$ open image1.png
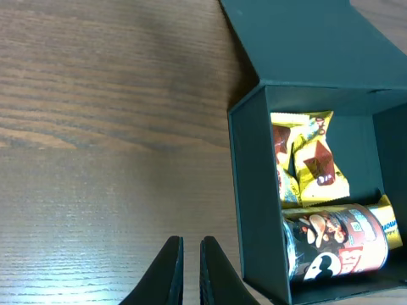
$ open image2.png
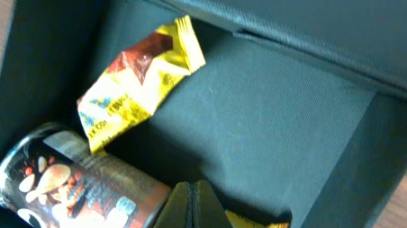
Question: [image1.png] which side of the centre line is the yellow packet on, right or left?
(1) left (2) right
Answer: 2

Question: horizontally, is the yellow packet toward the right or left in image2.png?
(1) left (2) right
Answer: 1

